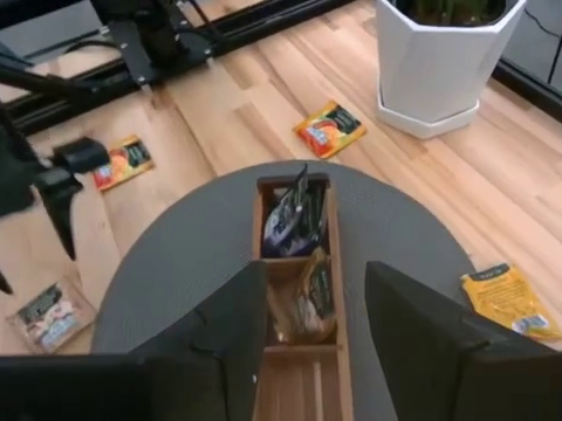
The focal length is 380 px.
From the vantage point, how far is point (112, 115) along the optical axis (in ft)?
1.829

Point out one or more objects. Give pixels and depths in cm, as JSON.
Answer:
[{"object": "dark packet", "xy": [293, 222], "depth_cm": 32.7}]

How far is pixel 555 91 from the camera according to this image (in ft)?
1.485

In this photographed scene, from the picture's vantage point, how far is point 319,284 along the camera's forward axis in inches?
11.53

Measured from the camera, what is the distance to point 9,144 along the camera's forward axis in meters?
0.262

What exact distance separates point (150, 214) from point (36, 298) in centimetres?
14.5

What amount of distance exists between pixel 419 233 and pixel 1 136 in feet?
1.207

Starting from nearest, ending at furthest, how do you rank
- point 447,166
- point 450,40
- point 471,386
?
point 471,386 → point 450,40 → point 447,166

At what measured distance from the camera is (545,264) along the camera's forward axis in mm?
355

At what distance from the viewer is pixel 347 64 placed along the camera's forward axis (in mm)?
560

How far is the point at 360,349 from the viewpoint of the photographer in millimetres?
333

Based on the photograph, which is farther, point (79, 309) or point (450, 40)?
point (79, 309)

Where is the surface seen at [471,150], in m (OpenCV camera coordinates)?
(0.225, -0.071, 0.443)

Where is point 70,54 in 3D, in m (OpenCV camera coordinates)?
(-0.367, -0.274, 0.662)

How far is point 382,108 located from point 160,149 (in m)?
0.291

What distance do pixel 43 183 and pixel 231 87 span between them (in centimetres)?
32.1

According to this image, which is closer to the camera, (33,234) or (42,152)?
(33,234)

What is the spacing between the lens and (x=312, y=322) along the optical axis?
0.937 feet
